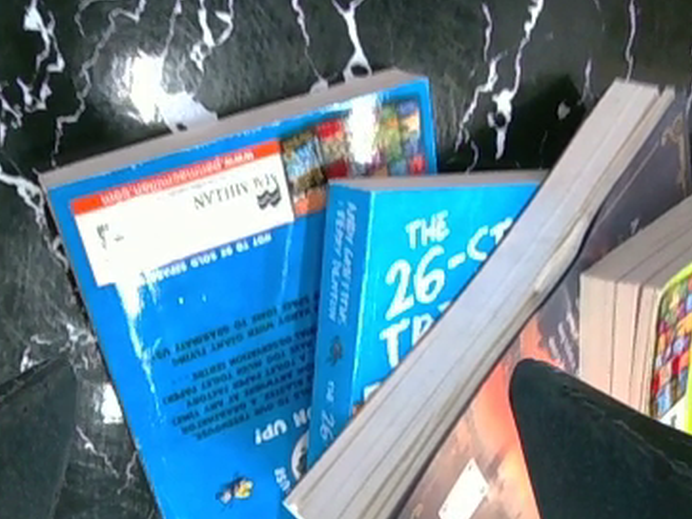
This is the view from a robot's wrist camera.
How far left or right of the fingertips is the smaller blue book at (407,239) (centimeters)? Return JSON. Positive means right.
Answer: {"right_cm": 3.2}
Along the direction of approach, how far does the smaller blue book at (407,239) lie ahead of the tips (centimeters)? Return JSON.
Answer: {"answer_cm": 8.0}
